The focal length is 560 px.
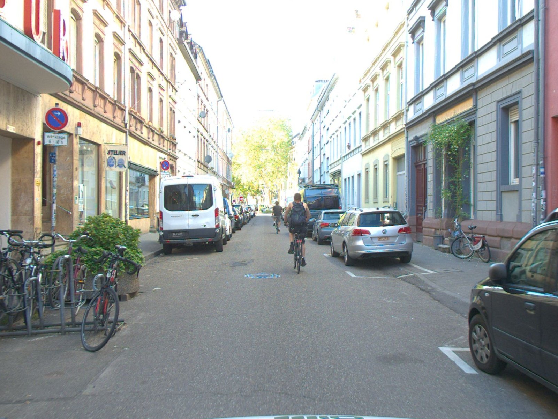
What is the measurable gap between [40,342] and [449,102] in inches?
572

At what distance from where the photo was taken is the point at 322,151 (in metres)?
59.4

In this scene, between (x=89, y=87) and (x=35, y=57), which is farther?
(x=89, y=87)

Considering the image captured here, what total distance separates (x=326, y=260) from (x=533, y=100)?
6.80m

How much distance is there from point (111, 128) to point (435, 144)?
39.4 ft

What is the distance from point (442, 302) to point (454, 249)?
6.16m

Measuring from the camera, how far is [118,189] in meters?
23.6

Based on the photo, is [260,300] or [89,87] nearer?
[260,300]

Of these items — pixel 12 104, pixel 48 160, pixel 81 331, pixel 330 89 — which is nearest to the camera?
pixel 81 331

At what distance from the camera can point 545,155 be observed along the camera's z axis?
11.7m

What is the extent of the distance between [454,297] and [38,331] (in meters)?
6.77

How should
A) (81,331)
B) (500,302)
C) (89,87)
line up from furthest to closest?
(89,87)
(81,331)
(500,302)

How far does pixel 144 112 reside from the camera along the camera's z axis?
91.0 ft

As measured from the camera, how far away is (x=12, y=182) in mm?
14251

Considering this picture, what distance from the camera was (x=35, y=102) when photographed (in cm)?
1419

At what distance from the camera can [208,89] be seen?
58172 mm

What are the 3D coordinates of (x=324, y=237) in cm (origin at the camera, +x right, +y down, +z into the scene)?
(192, 112, 2353)

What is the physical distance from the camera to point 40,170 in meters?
14.6

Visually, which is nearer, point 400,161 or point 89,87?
point 89,87

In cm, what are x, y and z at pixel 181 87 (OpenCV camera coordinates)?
(-685, -813, 3952)

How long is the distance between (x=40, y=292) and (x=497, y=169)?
11.4m

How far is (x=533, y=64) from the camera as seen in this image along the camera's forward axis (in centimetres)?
1242

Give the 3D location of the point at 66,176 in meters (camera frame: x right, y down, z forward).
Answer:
(-6.60, -0.96, 17.58)
